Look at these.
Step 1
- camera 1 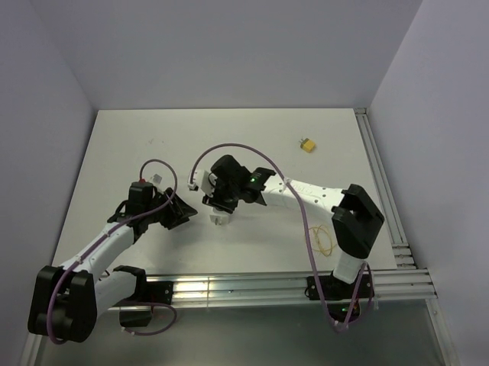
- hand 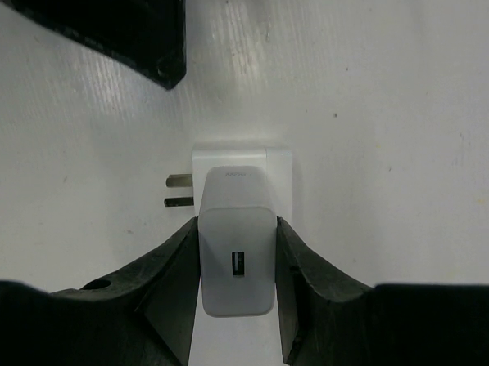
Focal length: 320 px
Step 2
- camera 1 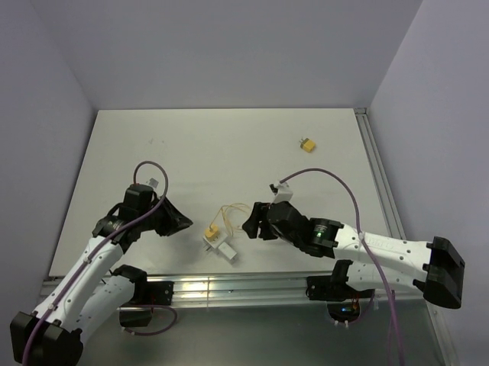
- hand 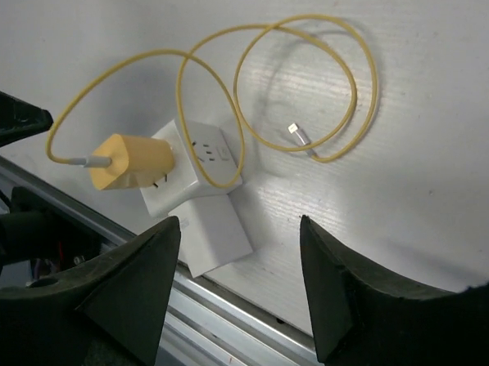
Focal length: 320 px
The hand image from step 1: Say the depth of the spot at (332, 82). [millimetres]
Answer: Along the camera's viewing axis, the spot at (332, 82) is 237 millimeters out.
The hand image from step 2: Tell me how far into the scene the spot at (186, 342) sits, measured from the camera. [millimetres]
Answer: The spot at (186, 342) sits 322 millimeters from the camera.
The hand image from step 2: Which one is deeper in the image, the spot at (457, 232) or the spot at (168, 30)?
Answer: Depth comparison of the spot at (168, 30) and the spot at (457, 232): the farther is the spot at (168, 30).
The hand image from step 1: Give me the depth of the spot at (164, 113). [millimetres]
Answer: The photo places the spot at (164, 113) at a depth of 229 millimeters.
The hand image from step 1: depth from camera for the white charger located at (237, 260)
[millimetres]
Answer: The camera's distance to the white charger located at (237, 260) comes out to 131 millimeters.
